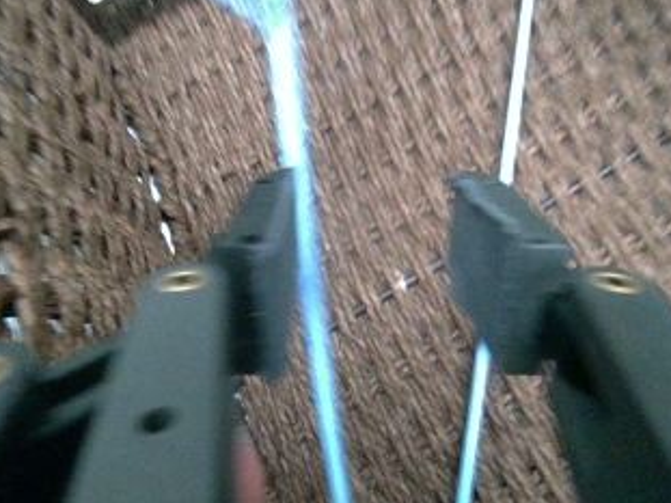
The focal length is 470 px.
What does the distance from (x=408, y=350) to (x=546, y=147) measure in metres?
0.092

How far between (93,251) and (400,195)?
0.352 feet

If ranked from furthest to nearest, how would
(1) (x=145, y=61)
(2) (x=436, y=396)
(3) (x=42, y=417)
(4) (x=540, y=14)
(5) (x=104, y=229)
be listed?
(1) (x=145, y=61)
(4) (x=540, y=14)
(2) (x=436, y=396)
(5) (x=104, y=229)
(3) (x=42, y=417)

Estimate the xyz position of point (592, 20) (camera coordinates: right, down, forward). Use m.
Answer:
(0.102, -0.092, 0.183)

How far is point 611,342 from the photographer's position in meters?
0.063

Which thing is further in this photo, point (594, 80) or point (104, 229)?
point (594, 80)

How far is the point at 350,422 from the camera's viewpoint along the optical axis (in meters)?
0.166

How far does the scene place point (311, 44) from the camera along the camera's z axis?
203 mm

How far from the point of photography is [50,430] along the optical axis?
0.204 ft

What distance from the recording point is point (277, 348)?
0.292ft

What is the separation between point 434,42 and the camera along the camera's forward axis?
19.3 centimetres

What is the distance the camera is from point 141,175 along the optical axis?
190 millimetres

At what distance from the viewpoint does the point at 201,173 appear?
0.647 feet

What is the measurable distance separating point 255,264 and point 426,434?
10.9cm

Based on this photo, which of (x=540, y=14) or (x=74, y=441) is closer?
(x=74, y=441)

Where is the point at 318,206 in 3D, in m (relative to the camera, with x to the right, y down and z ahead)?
(-0.007, -0.018, 0.186)

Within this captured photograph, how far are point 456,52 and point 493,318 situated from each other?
0.458 feet

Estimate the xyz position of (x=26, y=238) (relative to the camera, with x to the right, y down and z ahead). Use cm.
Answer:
(-6.7, -0.3, 10.3)

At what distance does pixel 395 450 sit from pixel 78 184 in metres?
0.132

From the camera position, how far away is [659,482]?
49 mm

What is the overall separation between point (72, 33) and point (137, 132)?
0.142ft

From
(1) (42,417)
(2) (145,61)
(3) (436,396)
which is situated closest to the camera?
(1) (42,417)

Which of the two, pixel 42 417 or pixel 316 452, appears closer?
pixel 42 417
